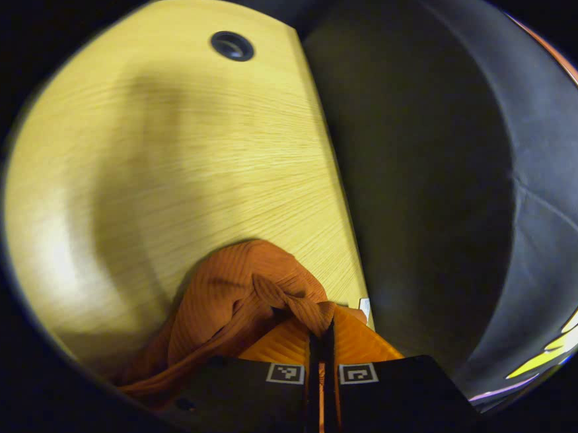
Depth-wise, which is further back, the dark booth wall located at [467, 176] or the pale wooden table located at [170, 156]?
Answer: the dark booth wall
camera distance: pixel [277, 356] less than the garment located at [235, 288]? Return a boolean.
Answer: true
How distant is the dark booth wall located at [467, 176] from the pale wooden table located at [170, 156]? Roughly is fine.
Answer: 22 cm
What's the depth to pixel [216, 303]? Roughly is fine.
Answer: 10 cm
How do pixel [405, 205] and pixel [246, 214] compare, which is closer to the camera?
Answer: pixel [246, 214]
